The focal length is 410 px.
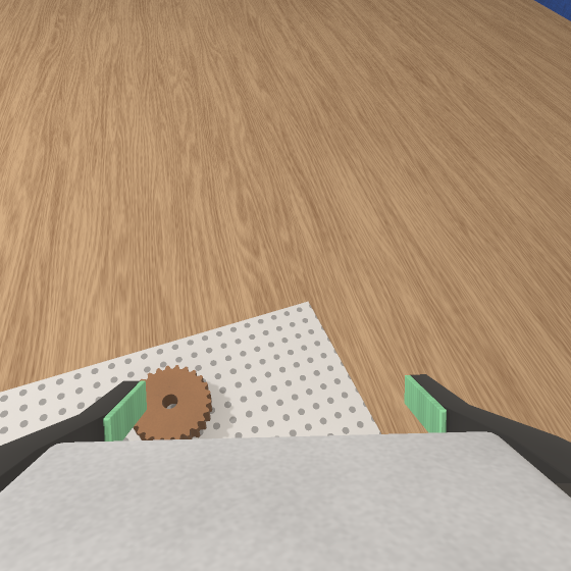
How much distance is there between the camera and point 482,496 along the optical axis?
0.137 feet

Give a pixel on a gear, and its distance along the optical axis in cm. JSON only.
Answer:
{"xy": [169, 394], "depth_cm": 22.1}

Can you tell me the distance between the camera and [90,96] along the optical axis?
44.0 cm

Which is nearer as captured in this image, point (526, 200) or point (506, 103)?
point (526, 200)

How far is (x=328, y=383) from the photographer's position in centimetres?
24.7

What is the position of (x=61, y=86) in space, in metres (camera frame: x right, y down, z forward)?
(-0.247, -0.220, 0.449)

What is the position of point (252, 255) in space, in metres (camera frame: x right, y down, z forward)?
(-0.025, -0.023, 0.311)

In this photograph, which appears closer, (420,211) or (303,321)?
(303,321)

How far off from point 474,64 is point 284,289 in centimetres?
50.3

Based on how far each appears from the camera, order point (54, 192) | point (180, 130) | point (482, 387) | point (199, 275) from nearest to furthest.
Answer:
point (482, 387) < point (199, 275) < point (54, 192) < point (180, 130)

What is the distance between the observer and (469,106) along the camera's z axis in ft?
1.623

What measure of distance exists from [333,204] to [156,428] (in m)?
0.234

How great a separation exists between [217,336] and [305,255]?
98 millimetres

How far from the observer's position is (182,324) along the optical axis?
26.7 cm

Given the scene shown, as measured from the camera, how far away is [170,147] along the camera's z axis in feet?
1.285

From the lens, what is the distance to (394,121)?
45.7cm

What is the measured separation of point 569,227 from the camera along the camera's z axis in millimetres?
362

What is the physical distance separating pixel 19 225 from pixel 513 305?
37.6 centimetres
